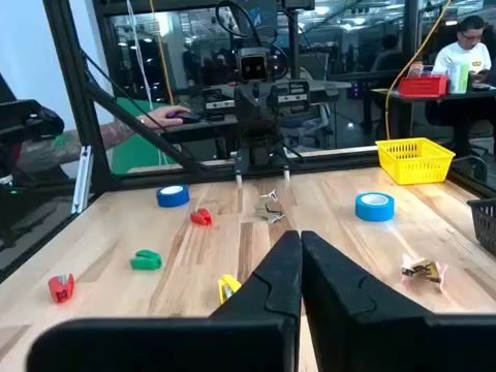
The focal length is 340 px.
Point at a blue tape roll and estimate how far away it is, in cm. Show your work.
Position in the image: (374, 203)
Edges: (355, 207), (394, 207)
Size in the image = 394 - 355 = 39 px
True size ≈ 5.7 cm
Distance from the camera = focal length * true size / size in the image = 340 * 5.7 / 39 = 49.7 cm
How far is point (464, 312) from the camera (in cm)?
32.9
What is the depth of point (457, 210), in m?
0.531
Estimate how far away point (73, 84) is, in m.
0.646
